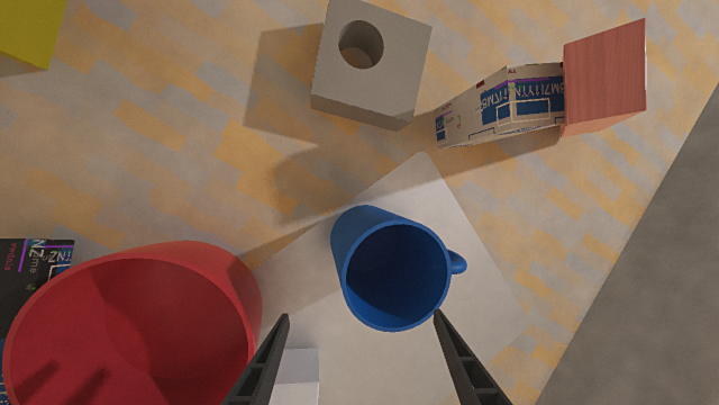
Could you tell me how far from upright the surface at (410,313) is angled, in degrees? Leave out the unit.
0
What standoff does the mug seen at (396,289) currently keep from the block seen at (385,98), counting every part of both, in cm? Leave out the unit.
8.6
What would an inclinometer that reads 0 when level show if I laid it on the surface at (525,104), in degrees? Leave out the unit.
0
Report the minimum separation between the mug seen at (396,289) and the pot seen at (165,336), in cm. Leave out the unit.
7.7
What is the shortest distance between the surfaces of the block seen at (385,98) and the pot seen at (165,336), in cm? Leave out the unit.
16.3
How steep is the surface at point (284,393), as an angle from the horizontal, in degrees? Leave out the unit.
0
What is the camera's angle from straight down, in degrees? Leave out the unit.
11
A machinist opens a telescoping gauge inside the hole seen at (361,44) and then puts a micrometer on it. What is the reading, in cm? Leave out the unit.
4.1
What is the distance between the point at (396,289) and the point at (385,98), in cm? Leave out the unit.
17.3
